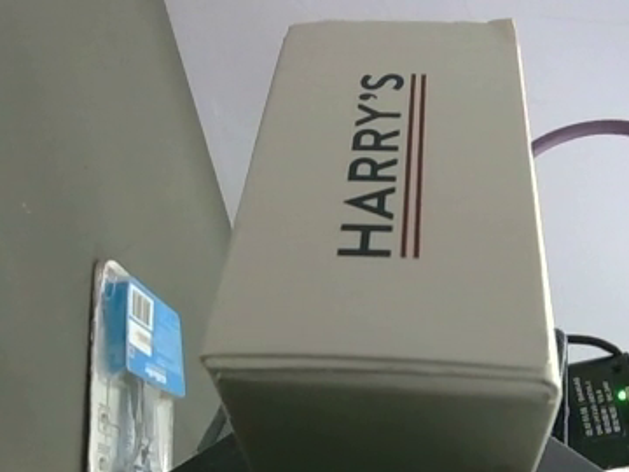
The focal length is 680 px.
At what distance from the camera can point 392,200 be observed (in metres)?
0.077

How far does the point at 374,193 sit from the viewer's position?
79 millimetres

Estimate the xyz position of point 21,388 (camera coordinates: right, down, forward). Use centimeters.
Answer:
(-16.0, 8.5, 38.7)

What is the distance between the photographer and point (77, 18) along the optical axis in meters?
0.544

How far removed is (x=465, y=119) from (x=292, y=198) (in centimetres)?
2.5

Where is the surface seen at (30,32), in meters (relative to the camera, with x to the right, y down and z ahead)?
(-0.183, -0.131, 0.477)

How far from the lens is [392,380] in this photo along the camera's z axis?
62mm

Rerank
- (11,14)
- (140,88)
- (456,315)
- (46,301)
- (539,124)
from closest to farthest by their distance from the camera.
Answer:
(456,315) < (46,301) < (11,14) < (140,88) < (539,124)

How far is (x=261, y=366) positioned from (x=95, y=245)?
45.6cm

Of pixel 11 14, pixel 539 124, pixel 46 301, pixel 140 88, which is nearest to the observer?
pixel 46 301

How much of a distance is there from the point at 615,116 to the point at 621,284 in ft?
0.625

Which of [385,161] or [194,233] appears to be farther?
[194,233]

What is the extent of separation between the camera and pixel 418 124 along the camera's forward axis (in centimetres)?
8.7

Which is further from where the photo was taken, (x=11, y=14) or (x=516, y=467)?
(x=11, y=14)

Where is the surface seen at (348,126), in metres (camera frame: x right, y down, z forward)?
(0.004, -0.014, 0.088)

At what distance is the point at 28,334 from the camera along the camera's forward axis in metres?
0.404

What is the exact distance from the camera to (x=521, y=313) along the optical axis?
2.53 inches

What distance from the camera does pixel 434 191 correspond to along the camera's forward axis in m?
0.078

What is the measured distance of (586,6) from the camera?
69.2 cm

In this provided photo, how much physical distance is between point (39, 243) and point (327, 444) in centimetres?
39.9

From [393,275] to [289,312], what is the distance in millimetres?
11
